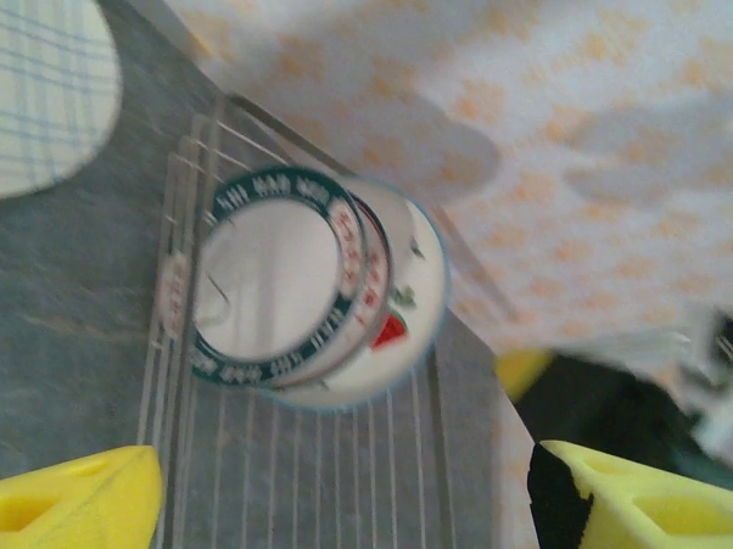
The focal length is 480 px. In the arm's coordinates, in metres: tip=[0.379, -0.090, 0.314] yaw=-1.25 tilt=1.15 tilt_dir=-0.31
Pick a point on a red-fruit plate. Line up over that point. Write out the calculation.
Red-fruit plate: pixel (407, 317)
Going straight down, the gripper lands: left of the picture
Offset right in the picture: about 0.241 m
Offset up in the picture: about 0.121 m
Picture right, in the arm's axes = (cos(yaw), sin(yaw)) = (cos(-1.25), sin(-1.25)) = (0.315, -0.949)
Picture up, in the arm's axes = (-sin(yaw), cos(yaw)) = (0.949, 0.315)
Move = offset right * picture right + offset up * picture up = 0.241 * (0.315, -0.949) + 0.121 * (0.949, 0.315) = (0.191, -0.191) m
Goal = tip + move = (0.379, -0.090) + (0.191, -0.191) = (0.570, -0.281) m
Length of the move = sqrt(0.191^2 + (-0.191)^2) = 0.270 m
Already lined up (within 0.02 m)? 0.270 >= 0.02, so no
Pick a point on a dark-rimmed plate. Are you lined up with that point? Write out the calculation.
Dark-rimmed plate: pixel (277, 278)
Going straight down, the gripper lands: left of the picture
Offset right in the picture: about 0.156 m
Offset up in the picture: about 0.144 m
Picture right, in the arm's axes = (cos(yaw), sin(yaw)) = (cos(-1.25), sin(-1.25)) = (0.315, -0.949)
Picture up, in the arm's axes = (-sin(yaw), cos(yaw)) = (0.949, 0.315)
Move = offset right * picture right + offset up * picture up = 0.156 * (0.315, -0.949) + 0.144 * (0.949, 0.315) = (0.186, -0.103) m
Goal = tip + move = (0.379, -0.090) + (0.186, -0.103) = (0.565, -0.193) m
Length of the move = sqrt(0.186^2 + (-0.103)^2) = 0.213 m
Lined up (within 0.02 m)? 0.213 >= 0.02, so no
